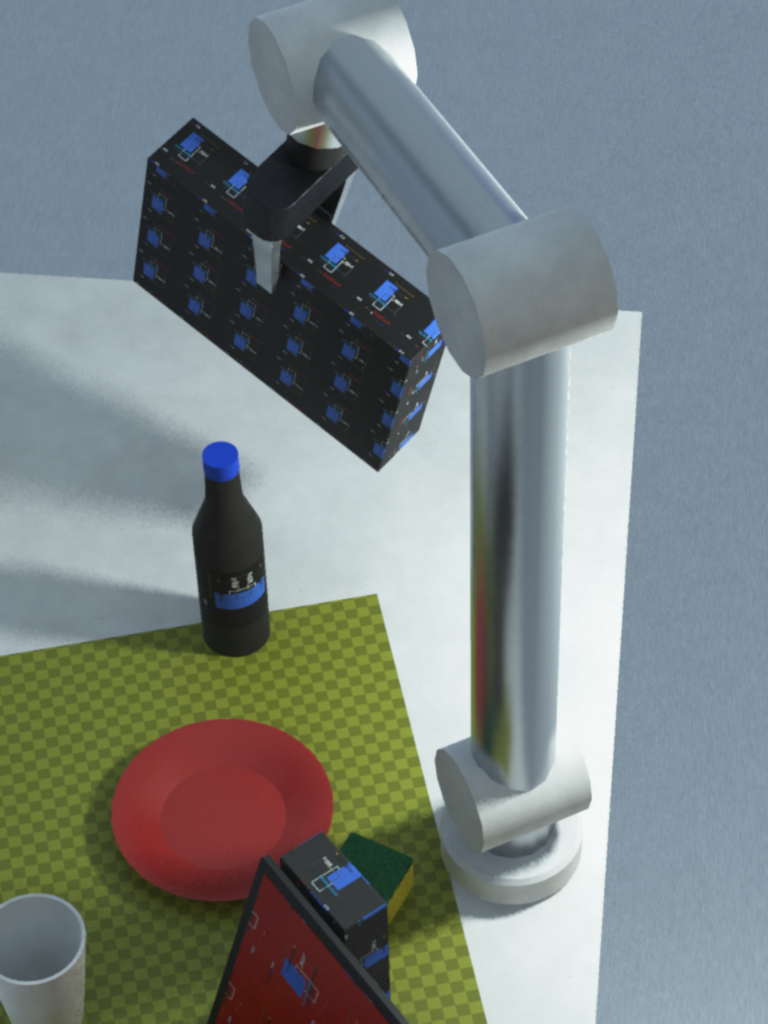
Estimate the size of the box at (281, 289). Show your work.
True size ≈ 30.1 cm
Edges: (145, 182), (426, 402)
Size in the image = √((426 − 145)² + (402 − 182)²) = 357 px
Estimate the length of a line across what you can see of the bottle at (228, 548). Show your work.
True size ≈ 5.8 cm
Edges: (194, 552), (263, 546)
Size in the image = √((263 − 194)² + (552 − 546)²) = 69 px
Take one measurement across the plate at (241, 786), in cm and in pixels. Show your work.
True size ≈ 18.3 cm
Edges: (136, 869), (299, 741)
Size in the image = √((299 − 136)² + (869 − 741)²) = 207 px
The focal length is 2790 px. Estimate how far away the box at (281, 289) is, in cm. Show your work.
Depth = focal length × true size / size in the image = 2790 × 30.1 / 357 = 235.2 cm
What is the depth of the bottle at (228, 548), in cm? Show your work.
Depth = focal length × true size / size in the image = 2790 × 5.8 / 69 = 234.5 cm
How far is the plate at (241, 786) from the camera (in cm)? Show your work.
Depth = focal length × true size / size in the image = 2790 × 18.3 / 207 = 246.7 cm
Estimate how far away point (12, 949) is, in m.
2.191
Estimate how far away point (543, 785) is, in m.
2.205
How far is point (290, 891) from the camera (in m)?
2.068
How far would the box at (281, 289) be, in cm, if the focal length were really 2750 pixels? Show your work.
Depth = focal length × true size / size in the image = 2750 × 30.1 / 357 = 231.9 cm
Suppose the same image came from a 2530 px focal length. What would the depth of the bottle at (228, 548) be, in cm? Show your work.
Depth = focal length × true size / size in the image = 2530 × 5.8 / 69 = 212.7 cm
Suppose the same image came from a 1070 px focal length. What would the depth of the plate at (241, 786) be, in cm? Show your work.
Depth = focal length × true size / size in the image = 1070 × 18.3 / 207 = 94.6 cm
